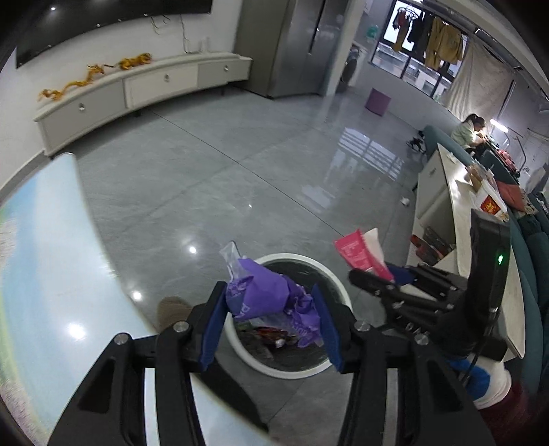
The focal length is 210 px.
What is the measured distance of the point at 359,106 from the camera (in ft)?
7.97

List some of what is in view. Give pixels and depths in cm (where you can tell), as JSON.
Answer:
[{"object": "crumpled purple wrapper", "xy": [264, 292], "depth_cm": 9.7}, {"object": "red packet", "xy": [357, 250], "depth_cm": 20.4}, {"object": "round white trash bin", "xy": [308, 355], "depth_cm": 37.8}, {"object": "landscape-print table", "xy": [41, 281]}, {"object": "white counter", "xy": [463, 213]}]

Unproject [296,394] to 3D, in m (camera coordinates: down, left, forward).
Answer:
(0.478, -0.072, 0.478)

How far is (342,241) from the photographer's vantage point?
21.2 cm

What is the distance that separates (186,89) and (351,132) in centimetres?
144.5

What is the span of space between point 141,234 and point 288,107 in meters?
1.62

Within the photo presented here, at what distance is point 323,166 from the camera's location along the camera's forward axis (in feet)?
3.84

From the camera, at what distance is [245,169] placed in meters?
1.00

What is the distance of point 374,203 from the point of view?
1.07 m

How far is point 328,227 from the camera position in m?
0.89

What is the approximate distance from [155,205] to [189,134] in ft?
1.97

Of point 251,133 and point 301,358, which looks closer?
point 301,358

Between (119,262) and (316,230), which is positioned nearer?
(119,262)

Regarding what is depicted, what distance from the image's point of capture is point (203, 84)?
1.35 m

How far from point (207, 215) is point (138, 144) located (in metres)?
0.73

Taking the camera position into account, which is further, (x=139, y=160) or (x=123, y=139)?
(x=123, y=139)

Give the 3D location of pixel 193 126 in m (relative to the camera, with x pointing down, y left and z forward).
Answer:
(-0.677, 0.506, 1.179)

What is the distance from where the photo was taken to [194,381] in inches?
4.66
